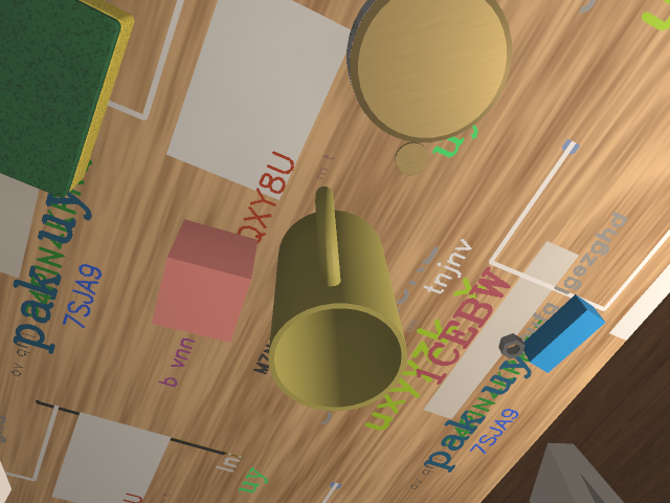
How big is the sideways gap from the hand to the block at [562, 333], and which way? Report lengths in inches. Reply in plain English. Relative to the jaws, the side-to-side position of the block at [562, 333] is 7 inches right.
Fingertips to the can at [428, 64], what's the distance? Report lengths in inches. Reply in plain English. The gap from the gripper tips to the can at [428, 64] is around 9 inches.
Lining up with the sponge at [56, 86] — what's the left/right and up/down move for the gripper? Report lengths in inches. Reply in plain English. In the wrist camera view, aligning the jaws with the sponge at [56, 86] takes a move of 5 inches left and 1 inch up.
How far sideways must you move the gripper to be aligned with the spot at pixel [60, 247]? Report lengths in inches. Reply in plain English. The lateral move that lines the hand up with the spot at pixel [60, 247] is 7 inches left.
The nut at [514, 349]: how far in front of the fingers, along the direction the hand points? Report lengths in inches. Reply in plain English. The forward offset of the nut at [514, 349] from the gripper's fingertips along the approach axis is 10 inches.
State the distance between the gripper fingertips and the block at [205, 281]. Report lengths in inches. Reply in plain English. The block at [205, 281] lies roughly 9 inches from the fingertips.
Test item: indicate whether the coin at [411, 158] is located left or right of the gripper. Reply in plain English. To line up with the coin at [411, 158], the gripper must shift right.
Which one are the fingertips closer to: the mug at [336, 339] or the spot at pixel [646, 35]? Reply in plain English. Weighing the mug at [336, 339] against the spot at pixel [646, 35], the one closer to the hand is the mug at [336, 339].
